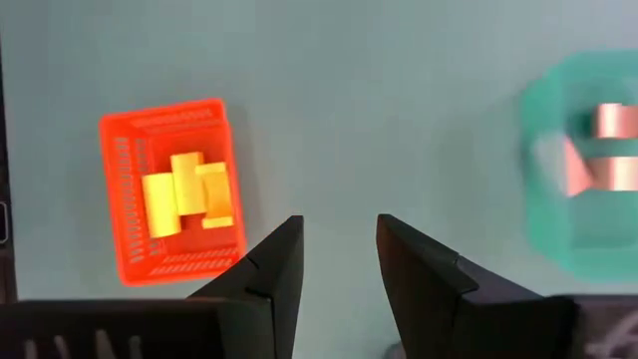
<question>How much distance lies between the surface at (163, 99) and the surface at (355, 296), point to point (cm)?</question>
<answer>Going straight from the surface at (163, 99) to the surface at (355, 296) covers 28.3 cm.</answer>
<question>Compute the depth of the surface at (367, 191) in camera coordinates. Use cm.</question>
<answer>The distance from the camera to the surface at (367, 191) comes out to 32.9 cm.</answer>
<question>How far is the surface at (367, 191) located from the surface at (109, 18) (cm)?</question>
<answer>The vector from the surface at (367, 191) to the surface at (109, 18) has a length of 32.5 cm.</answer>
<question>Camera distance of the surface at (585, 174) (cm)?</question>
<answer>Relative to the camera, the surface at (585, 174) sits at a depth of 30.4 cm.</answer>
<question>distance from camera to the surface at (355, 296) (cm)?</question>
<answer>Seen from the camera, the surface at (355, 296) lies at a depth of 32.9 cm.</answer>
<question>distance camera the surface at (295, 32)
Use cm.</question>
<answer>The distance between the lens and the surface at (295, 32) is 33.1 cm.</answer>
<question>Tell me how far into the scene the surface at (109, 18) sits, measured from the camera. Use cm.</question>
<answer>From the viewpoint of this photo, the surface at (109, 18) is 33.9 cm away.</answer>
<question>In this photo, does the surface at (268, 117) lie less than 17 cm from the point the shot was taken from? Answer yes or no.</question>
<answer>no</answer>
